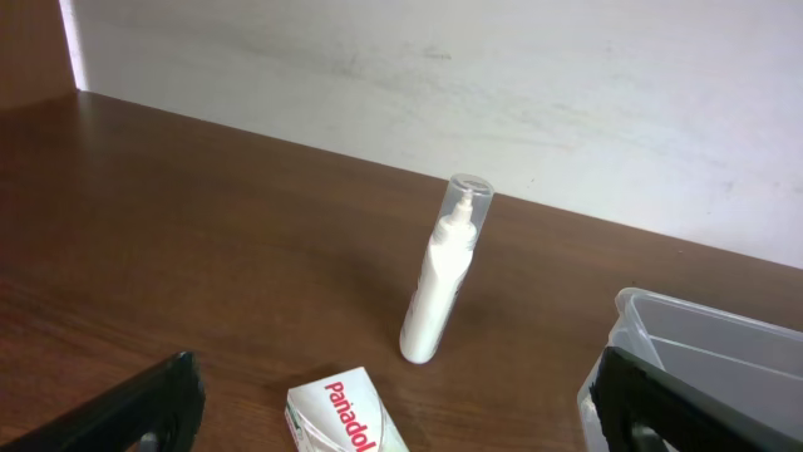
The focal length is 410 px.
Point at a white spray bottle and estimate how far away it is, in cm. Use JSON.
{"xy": [438, 289], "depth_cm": 27.1}
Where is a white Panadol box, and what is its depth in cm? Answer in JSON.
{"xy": [341, 414], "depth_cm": 23.0}
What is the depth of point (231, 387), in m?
0.261
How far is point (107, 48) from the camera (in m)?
0.605
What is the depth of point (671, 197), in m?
0.603
